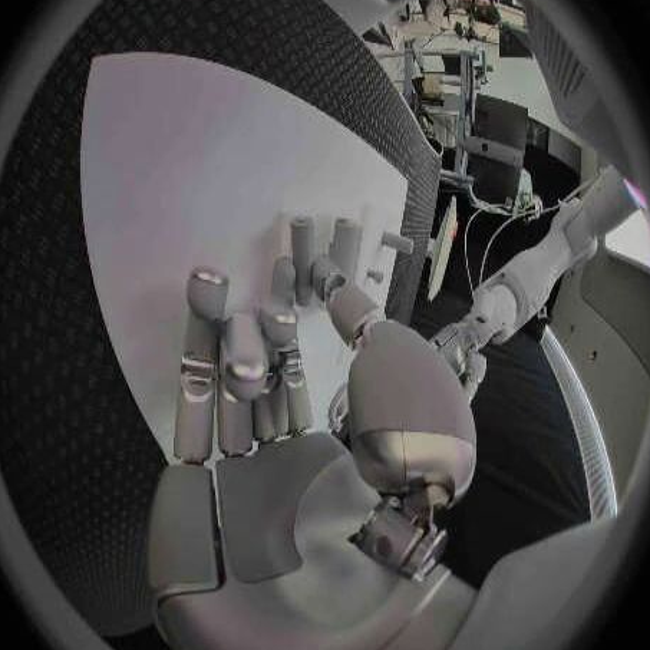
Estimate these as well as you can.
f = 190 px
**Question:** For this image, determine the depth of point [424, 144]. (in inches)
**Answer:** 12.4

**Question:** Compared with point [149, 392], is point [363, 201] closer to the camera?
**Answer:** Nope

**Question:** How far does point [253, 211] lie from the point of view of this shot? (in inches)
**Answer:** 4.1

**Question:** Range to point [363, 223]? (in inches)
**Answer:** 8.1

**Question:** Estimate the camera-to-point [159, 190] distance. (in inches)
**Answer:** 2.4

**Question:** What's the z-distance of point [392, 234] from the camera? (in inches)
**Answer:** 9.4

